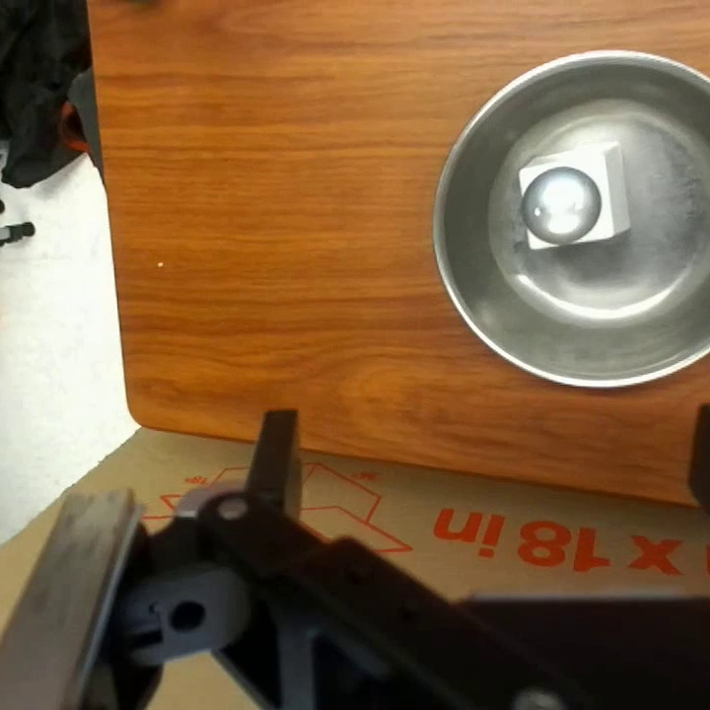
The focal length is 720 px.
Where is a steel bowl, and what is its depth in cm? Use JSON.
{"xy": [603, 309], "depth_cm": 31.3}
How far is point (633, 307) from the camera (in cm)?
30.9
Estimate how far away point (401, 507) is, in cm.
38.8
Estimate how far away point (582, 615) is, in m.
0.093
